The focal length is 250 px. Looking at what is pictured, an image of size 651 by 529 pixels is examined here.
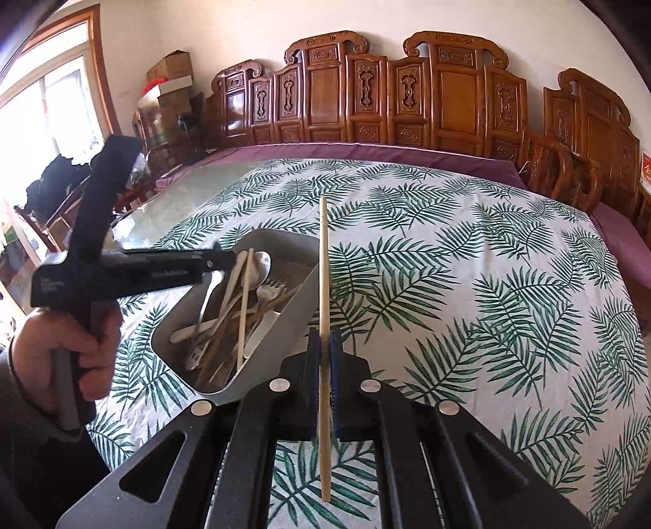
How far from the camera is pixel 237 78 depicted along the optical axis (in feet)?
4.149

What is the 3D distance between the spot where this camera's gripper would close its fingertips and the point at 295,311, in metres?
0.110

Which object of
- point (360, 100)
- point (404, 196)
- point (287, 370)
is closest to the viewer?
point (287, 370)

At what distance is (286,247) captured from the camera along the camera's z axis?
324mm

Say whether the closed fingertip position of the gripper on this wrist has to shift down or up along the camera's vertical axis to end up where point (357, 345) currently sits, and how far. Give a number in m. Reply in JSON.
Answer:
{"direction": "down", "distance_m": 0.034}

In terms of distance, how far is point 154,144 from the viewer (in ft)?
4.555

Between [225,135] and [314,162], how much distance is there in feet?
4.472

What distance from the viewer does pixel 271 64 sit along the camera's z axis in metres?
1.145

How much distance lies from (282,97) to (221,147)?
660 millimetres

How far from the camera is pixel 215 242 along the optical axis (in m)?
0.416

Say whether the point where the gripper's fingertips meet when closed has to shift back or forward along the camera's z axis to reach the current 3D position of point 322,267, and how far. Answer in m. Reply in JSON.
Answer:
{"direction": "forward", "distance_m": 0.025}

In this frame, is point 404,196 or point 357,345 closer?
point 357,345

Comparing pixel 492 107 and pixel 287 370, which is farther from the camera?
pixel 492 107

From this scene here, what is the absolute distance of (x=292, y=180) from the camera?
0.571 metres

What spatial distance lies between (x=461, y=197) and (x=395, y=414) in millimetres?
487

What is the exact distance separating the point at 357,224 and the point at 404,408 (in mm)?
354

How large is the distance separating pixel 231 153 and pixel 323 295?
1628 mm

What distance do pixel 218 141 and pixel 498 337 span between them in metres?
2.033

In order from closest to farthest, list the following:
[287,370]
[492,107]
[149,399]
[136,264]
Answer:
[287,370]
[136,264]
[149,399]
[492,107]

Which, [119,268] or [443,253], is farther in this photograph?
[443,253]

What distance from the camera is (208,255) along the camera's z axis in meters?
0.190

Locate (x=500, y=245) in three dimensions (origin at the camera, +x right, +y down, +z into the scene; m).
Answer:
(0.273, -0.045, 0.316)

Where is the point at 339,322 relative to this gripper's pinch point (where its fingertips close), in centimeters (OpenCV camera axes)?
(1.5, 1.5, 13.7)

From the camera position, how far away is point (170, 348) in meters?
0.226

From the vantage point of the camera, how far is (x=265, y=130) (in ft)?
4.575

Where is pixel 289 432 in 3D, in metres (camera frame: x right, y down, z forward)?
(-0.011, 0.049, 0.066)

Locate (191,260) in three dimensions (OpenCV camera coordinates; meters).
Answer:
(-0.085, -0.009, 0.145)
